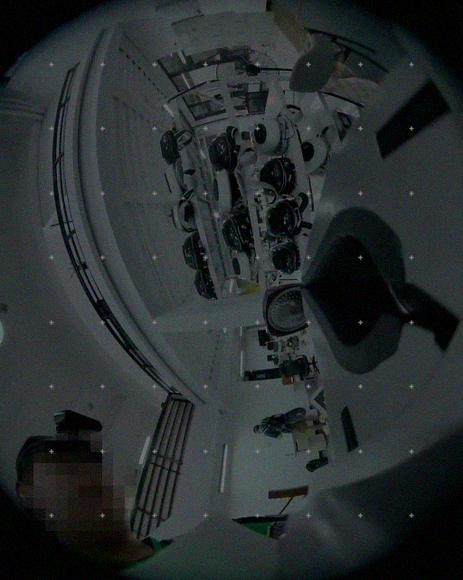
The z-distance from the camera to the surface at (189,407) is 2.50 m.
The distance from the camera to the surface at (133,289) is 1.20 m.
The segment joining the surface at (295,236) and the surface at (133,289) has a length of 1.73 m.
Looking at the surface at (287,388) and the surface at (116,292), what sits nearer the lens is the surface at (116,292).
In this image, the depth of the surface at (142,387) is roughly 3.15 m.
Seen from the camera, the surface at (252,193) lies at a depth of 0.90 m.
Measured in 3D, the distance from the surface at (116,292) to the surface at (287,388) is 4.87 m.
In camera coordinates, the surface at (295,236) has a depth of 1.27 m.
